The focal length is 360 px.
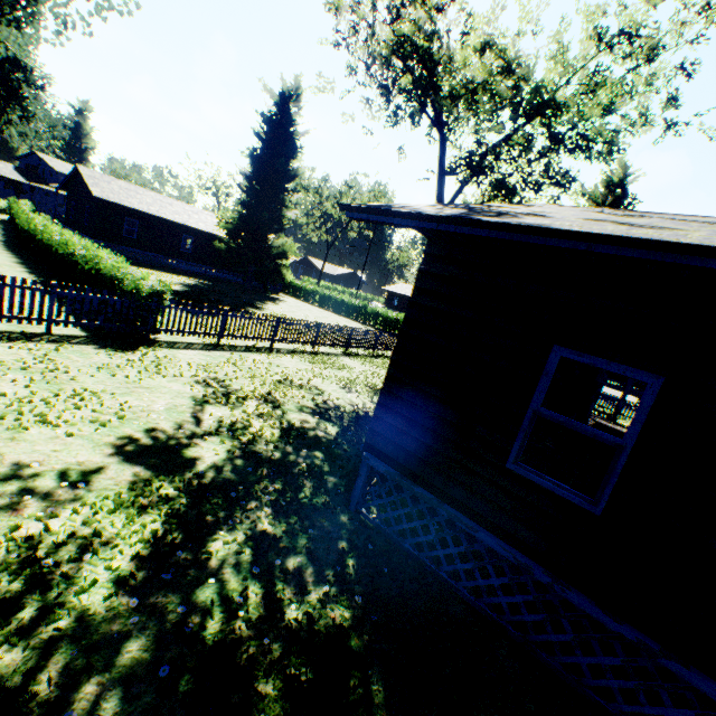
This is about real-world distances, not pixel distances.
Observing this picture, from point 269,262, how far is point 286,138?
1186cm

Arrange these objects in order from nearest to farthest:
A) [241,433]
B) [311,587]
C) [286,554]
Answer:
[311,587]
[286,554]
[241,433]

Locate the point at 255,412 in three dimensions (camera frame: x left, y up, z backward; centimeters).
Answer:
(247, -131, -865)

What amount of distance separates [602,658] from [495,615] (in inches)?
44.8

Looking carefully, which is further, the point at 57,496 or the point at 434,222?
the point at 57,496

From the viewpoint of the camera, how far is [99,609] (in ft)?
11.1

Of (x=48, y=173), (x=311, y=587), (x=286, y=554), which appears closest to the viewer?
(x=311, y=587)

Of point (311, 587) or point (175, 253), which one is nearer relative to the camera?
point (311, 587)

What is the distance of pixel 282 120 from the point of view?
110ft

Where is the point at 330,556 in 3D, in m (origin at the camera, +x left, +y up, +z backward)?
(0.37, -2.69, -4.86)

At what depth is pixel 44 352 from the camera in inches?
334

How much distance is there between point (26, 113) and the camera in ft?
114

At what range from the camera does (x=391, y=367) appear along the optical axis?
219 inches

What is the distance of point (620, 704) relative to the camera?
12.3ft

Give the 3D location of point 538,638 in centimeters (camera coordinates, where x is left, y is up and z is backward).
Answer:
(-214, -332, -424)

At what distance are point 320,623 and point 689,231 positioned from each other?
548 centimetres

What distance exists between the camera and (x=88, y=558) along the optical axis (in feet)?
12.6

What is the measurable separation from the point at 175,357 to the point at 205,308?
2778 mm

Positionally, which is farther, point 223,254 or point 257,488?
point 223,254

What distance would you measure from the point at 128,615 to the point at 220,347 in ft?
35.1

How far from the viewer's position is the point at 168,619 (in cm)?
348

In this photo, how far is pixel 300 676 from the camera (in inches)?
127

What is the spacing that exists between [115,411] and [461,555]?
675cm
